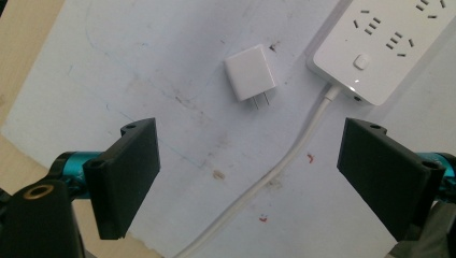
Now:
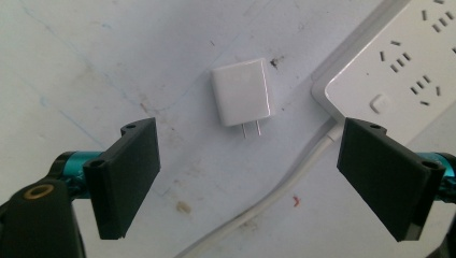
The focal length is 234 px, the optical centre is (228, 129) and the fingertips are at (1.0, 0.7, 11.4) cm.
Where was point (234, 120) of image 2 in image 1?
[246, 96]
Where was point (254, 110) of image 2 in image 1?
[260, 84]
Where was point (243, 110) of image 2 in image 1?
[252, 86]
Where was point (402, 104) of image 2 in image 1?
[381, 59]
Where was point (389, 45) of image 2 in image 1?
[360, 14]
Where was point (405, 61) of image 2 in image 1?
[377, 24]
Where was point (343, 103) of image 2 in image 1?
[331, 67]
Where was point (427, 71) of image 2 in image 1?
[397, 28]
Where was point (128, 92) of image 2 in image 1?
[166, 90]
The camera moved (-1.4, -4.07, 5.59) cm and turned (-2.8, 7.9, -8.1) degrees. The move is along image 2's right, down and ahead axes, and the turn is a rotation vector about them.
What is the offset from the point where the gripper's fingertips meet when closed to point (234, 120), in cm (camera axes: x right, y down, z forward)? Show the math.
Match in image 1: (246, 96)
Lens distortion: small
Without the rotation = (246, 96) rotated by (2.8, -7.9, 8.1) degrees = (219, 85)
Shift in y = 85 - 120 = -35 px
Pixels from centre = 85 - 129 = -44 px
Depth = (focal length * move down - pixels from centre * move ahead) / shift = (234 * (-4.07) - (-44) * 5.59) / (-35) = (-952.38 - (-245.96)) / (-35) = -706.42 / (-35) = 20.2 cm
Right of the camera = (x - centre x) * depth / focal length = (234 - 228) * 20.2 / 234 = 0.5 cm
Down from the camera = (y - centre y) * depth / focal length = (120 - 129) * 20.2 / 234 = -0.8 cm
From the fingertips = (right, down, depth) - fingertips = (0.5, -0.8, 20.2) - (1.0, 0.7, 11.4) = (-0.5, -1.5, 8.8) cm
Between the fingers? no
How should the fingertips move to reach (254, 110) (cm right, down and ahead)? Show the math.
Match in image 1: (260, 84)
Lens distortion: small
Without the rotation = (260, 84) rotated by (2.8, -7.9, 8.1) degrees = (235, 75)
Shift in y = 75 - 110 = -35 px
Pixels from centre = 75 - 129 = -54 px
Depth = (focal length * move down - pixels from centre * move ahead) / shift = (234 * (-4.07) - (-54) * 5.59) / (-35) = (-952.38 - (-301.86)) / (-35) = -650.52 / (-35) = 18.6 cm
Right of the camera = (x - centre x) * depth / focal length = (254 - 228) * 18.6 / 234 = 2.1 cm
Down from the camera = (y - centre y) * depth / focal length = (110 - 129) * 18.6 / 234 = -1.5 cm
From the fingertips = (right, down, depth) - fingertips = (2.1, -1.5, 18.6) - (1.0, 0.7, 11.4) = (1.1, -2.2, 7.2) cm
Between the fingers? no
